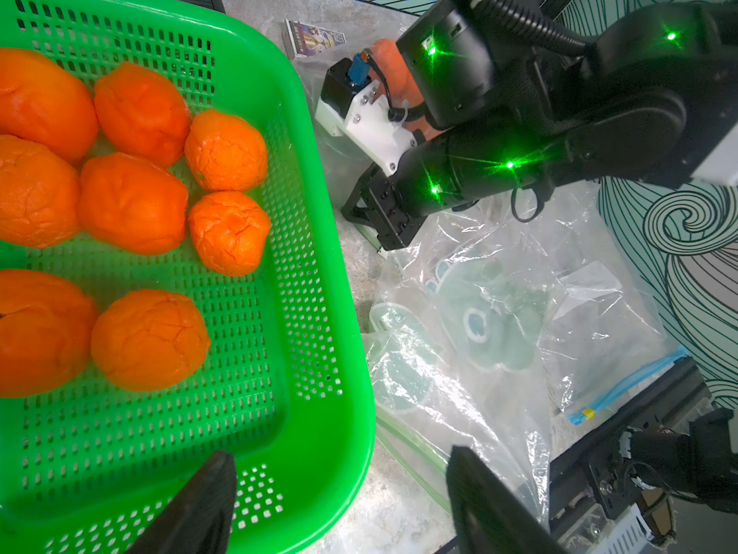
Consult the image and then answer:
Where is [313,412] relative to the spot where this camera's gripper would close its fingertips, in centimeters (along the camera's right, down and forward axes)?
(-3.5, 4.8, 14.3)

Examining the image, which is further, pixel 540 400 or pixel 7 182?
pixel 540 400

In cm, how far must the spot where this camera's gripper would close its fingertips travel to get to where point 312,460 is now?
13.9

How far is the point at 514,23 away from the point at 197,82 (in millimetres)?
263

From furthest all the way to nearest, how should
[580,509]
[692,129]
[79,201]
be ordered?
[580,509]
[79,201]
[692,129]

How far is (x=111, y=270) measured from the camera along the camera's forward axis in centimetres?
23.2

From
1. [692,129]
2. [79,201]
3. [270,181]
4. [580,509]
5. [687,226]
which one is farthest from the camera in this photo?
[687,226]

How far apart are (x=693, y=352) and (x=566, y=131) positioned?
2.217 ft

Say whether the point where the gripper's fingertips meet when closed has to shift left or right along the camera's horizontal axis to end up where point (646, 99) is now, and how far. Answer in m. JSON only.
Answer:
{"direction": "right", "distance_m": 0.144}

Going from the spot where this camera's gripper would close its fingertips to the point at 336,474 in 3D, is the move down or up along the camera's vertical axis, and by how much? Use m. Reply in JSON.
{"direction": "down", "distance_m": 0.064}

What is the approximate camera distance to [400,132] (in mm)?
282

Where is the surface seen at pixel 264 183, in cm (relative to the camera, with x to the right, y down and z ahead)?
(-10.3, -8.5, 29.3)

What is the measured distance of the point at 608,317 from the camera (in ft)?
1.761

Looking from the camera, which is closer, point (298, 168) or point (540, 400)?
point (298, 168)

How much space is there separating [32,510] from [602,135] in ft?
1.297

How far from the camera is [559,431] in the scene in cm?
41.1

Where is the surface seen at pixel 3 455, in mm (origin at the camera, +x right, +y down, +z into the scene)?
(-232, 106, 175)

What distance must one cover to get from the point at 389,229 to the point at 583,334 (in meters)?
0.381

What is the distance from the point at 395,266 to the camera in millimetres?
371

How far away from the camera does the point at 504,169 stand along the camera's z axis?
227 millimetres

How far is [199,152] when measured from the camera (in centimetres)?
23.9

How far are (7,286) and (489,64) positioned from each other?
305 mm

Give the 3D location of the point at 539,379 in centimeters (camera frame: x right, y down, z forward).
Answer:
(21.9, 12.5, 42.3)

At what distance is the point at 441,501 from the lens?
311 millimetres

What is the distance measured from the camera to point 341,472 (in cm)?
19.1

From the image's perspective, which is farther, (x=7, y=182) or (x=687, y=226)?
(x=687, y=226)

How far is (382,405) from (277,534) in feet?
0.531
